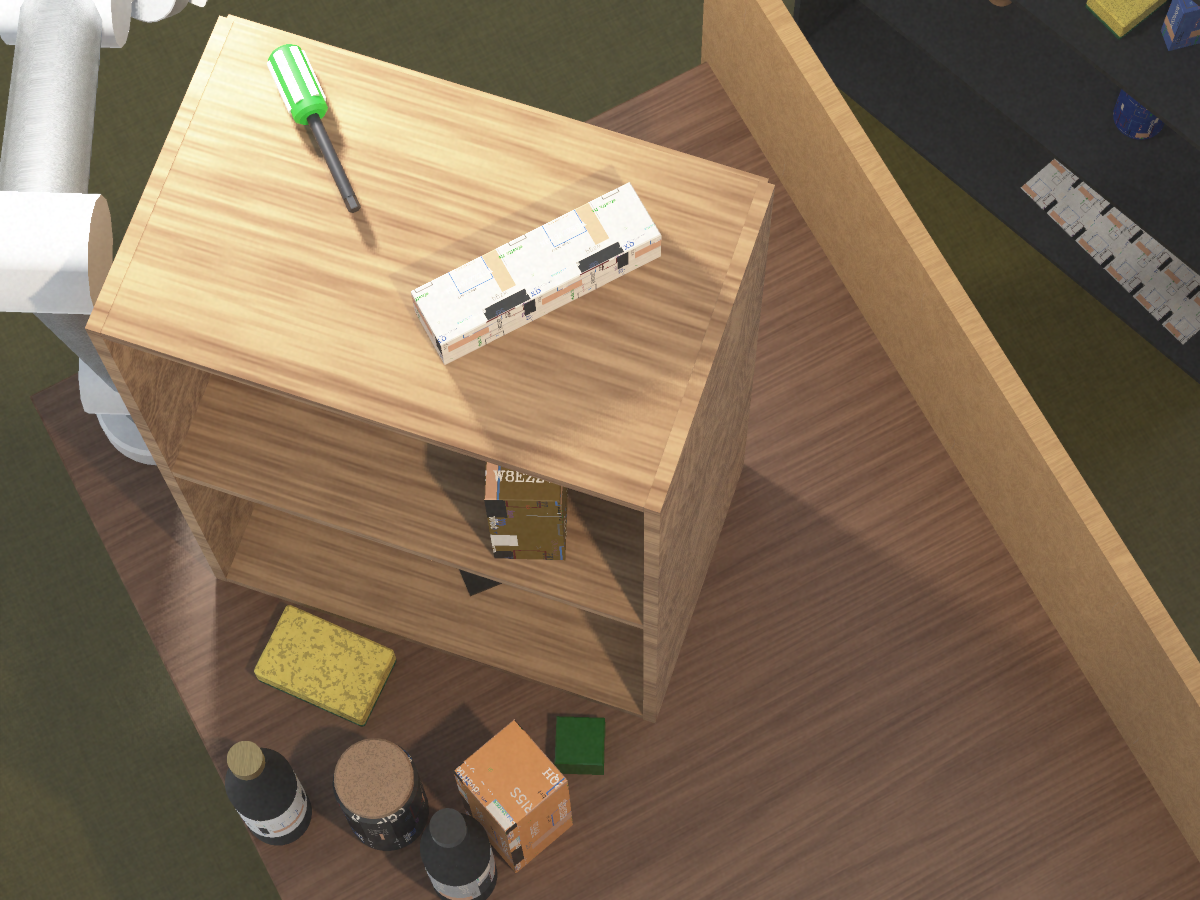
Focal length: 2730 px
- Compute the depth of the jar @ (381, 794) in camera coordinates.
- 2.35 m
- camera distance: point (255, 182) less than the box @ (515, 795)? Write 1 for yes and 0 for no.
- 1
- Less than 6 m from the camera: is that where the block @ (580, 745) is? Write 1 for yes and 0 for no.
- 1
- what depth is point (1141, 868) at
- 2.47 m
- Estimate the camera's range to point (757, 603).
- 2.56 m
- What is the depth value of point (230, 525)?
- 2.51 m
- Depth estimate for point (921, 740), please.
- 2.51 m
- If I'm looking through this camera, how far away is point (768, 277)?
- 2.67 m
